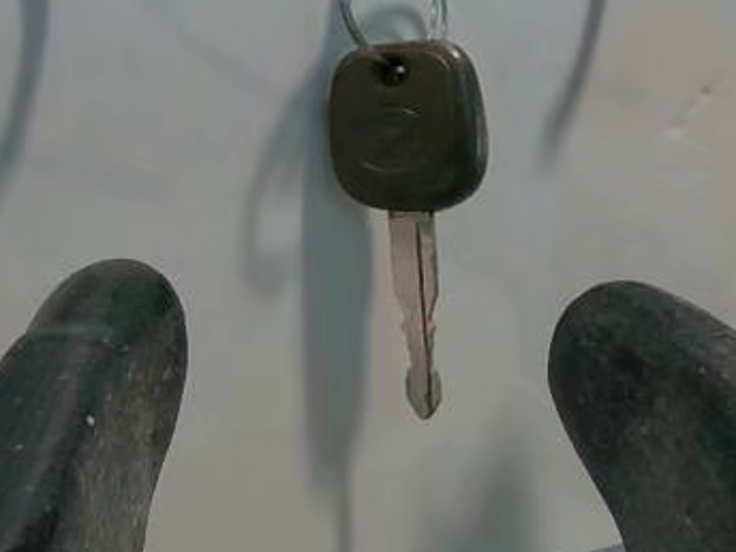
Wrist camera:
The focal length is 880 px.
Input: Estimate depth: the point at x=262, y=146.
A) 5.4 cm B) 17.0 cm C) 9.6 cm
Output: B) 17.0 cm
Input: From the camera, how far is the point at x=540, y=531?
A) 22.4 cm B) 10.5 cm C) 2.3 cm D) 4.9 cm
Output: A) 22.4 cm
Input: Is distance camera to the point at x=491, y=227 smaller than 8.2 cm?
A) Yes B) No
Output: B) No
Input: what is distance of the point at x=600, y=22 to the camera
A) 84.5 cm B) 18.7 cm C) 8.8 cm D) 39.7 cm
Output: B) 18.7 cm
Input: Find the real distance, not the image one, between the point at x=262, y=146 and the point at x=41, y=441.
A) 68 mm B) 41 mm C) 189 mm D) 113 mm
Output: D) 113 mm
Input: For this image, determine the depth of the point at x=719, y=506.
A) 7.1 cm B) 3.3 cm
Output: A) 7.1 cm
